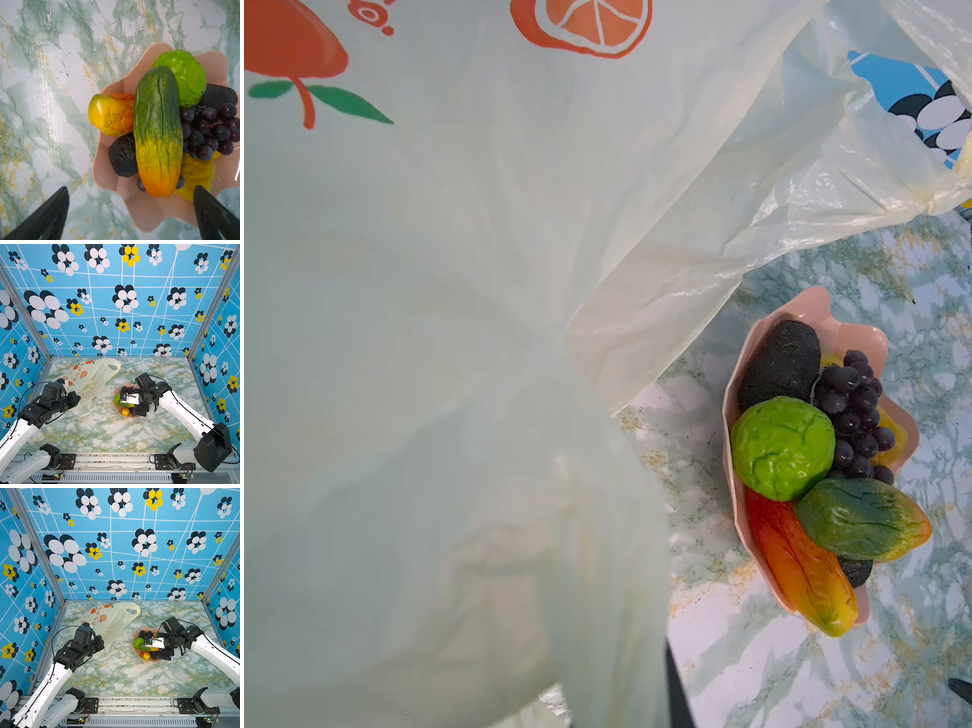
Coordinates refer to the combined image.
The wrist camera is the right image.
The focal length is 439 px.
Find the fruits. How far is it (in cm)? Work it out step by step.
Pixel: (781, 449)
Edges: (753, 490), (810, 404)
Span in pixels = √((810 − 753)² + (490 − 404)²) = 103 px
Actual span ≈ 6.7 cm
Depth = focal length × actual span / span in pixels = 439 × 6.7 / 103 = 28.6 cm
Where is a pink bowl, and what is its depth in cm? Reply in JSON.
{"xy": [850, 330], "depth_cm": 41.2}
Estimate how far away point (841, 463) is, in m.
0.319
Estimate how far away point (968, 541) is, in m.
0.597
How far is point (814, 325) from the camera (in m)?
0.395
